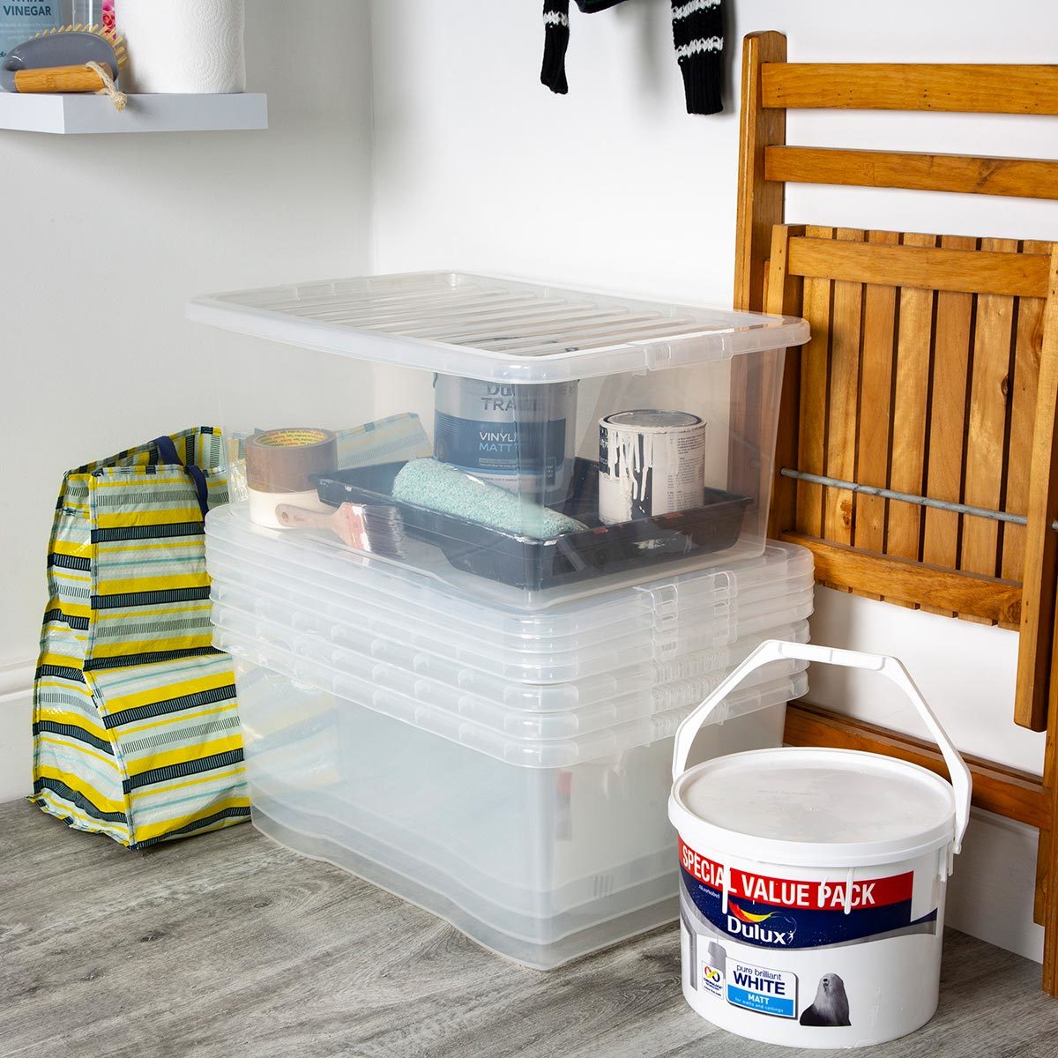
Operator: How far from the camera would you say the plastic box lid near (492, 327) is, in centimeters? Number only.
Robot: 229.1
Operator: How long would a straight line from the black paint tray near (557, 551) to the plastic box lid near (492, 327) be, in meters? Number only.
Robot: 0.289
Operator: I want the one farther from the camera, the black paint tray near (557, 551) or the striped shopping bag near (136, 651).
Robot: striped shopping bag
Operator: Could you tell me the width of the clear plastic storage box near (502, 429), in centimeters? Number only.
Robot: 33.2
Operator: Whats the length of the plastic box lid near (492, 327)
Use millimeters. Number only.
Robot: 654
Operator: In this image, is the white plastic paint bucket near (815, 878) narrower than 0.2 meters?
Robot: No.
